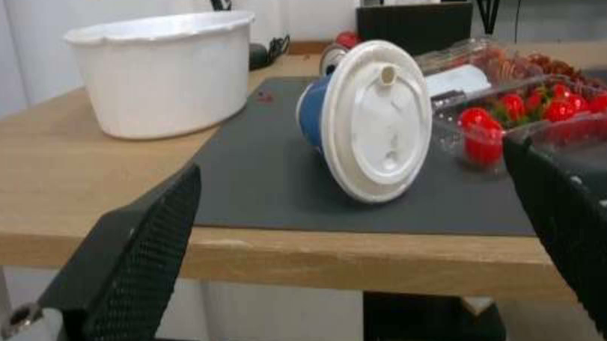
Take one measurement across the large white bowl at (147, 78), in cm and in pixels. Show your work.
Real size ≈ 18.4 cm
Endpoints: (85, 87), (248, 65)
Size in the image = √((248 - 85)² + (87 - 65)²) = 164 px
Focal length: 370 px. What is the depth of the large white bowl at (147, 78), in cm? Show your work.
Depth = focal length × real size / size in the image = 370 × 18.4 / 164 = 41.5 cm
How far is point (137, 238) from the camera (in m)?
0.08
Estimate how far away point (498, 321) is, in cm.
115.3
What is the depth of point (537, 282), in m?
0.21
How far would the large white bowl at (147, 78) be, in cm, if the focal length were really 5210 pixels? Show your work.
Depth = focal length × real size / size in the image = 5210 × 18.4 / 164 = 584.5 cm
